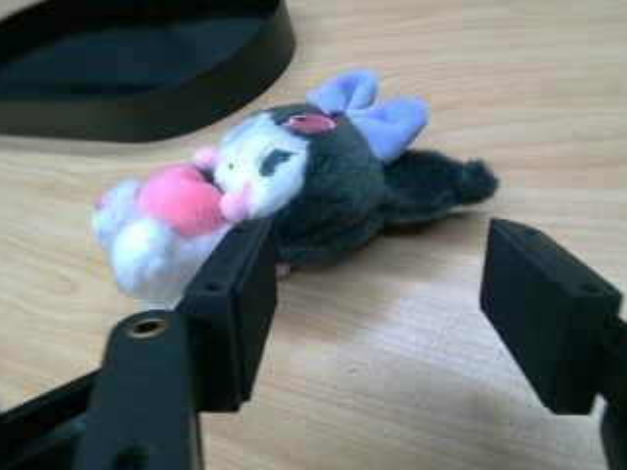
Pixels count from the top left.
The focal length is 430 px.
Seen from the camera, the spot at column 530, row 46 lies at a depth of 8.5 inches.
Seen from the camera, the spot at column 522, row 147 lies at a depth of 6.9 inches.
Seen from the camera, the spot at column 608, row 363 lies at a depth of 2.6 inches.
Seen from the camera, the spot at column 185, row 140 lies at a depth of 9.7 inches.
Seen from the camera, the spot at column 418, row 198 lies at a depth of 5.7 inches.
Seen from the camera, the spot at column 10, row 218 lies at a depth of 9.7 inches.
